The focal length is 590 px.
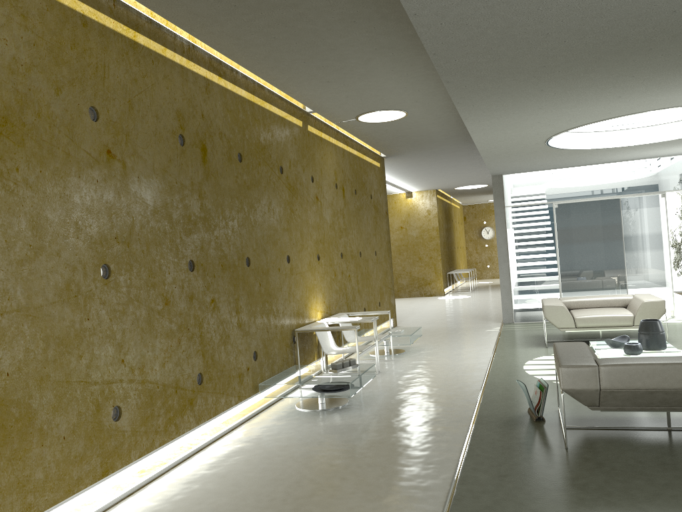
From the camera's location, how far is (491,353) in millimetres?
7834

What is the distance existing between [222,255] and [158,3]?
2.06 m

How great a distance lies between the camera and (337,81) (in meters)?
6.29

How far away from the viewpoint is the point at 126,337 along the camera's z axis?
3.88m

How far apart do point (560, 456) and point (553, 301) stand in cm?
478

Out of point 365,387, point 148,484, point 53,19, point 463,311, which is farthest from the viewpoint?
point 463,311

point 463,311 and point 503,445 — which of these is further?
point 463,311

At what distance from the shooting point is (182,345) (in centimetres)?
449

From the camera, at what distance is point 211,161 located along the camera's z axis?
16.8 ft

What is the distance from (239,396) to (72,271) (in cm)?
225

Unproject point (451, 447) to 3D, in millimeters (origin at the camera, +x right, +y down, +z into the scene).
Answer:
(797, 1377, 4247)

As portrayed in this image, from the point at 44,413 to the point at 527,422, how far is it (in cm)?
347

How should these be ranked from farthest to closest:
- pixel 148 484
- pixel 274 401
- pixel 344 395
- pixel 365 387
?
1. pixel 365 387
2. pixel 274 401
3. pixel 344 395
4. pixel 148 484

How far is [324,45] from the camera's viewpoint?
5.20 metres

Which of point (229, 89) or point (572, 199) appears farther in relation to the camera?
point (572, 199)

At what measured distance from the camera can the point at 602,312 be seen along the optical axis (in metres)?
7.88

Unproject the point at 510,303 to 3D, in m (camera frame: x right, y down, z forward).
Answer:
(3.08, 0.85, 10.73)

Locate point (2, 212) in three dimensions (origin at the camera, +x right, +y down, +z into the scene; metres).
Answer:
(-1.74, -0.22, 3.03)

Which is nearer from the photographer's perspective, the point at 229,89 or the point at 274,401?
the point at 229,89

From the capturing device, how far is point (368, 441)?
4548 mm

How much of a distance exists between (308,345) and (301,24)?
3676 mm

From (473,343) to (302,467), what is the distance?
5.24m

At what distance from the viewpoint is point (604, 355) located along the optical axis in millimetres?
6157
